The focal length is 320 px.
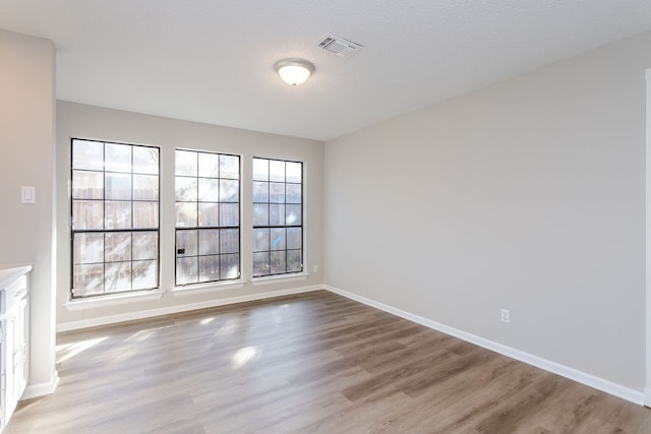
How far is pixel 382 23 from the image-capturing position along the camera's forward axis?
7.06ft

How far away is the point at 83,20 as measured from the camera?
2.13m

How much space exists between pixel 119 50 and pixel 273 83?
1.27m

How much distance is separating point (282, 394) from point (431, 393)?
1098 millimetres

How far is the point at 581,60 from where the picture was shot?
99.1 inches

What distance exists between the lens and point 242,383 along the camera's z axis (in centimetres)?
246

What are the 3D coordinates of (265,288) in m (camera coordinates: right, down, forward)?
(-0.93, 1.11, 4.96)

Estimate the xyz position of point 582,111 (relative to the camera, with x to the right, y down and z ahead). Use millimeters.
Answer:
(2025, -834, 2506)

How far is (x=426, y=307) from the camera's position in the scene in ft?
12.3

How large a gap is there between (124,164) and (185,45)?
2.26 metres

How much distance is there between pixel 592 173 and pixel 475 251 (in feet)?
3.89

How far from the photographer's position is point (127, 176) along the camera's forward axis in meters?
4.04

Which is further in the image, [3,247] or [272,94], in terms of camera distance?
[272,94]

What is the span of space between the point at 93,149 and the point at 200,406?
3.30 metres

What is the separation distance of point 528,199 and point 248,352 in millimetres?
2921

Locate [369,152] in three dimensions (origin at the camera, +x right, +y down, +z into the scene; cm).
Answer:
(64, -93, 461)

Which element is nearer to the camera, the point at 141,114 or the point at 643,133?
the point at 643,133

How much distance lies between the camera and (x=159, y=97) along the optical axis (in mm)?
3451

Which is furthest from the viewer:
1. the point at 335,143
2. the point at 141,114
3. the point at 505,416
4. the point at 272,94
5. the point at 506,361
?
the point at 335,143

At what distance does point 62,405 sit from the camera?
7.17 ft

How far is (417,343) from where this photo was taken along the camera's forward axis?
326 cm

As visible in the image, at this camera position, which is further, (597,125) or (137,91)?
(137,91)

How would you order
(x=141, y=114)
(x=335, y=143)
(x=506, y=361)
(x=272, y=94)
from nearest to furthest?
1. (x=506, y=361)
2. (x=272, y=94)
3. (x=141, y=114)
4. (x=335, y=143)
